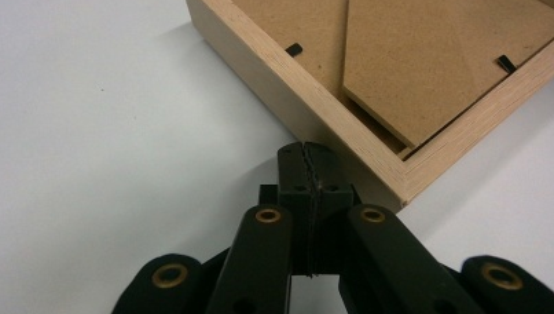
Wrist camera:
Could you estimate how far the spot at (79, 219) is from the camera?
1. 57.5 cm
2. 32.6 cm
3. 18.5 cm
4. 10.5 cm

4

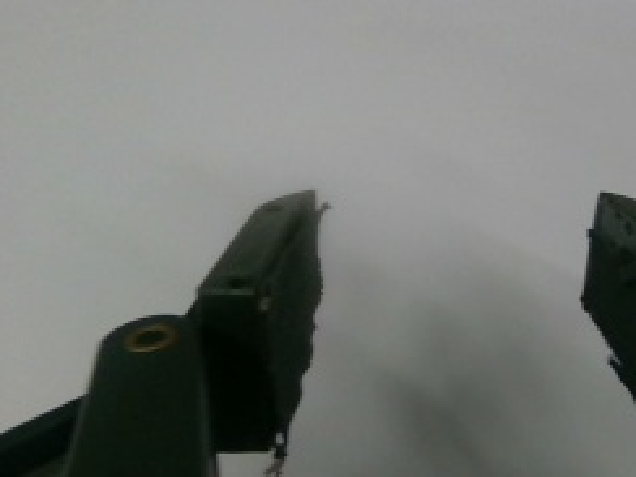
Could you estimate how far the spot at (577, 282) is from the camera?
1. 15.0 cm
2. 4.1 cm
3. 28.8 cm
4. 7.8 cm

1

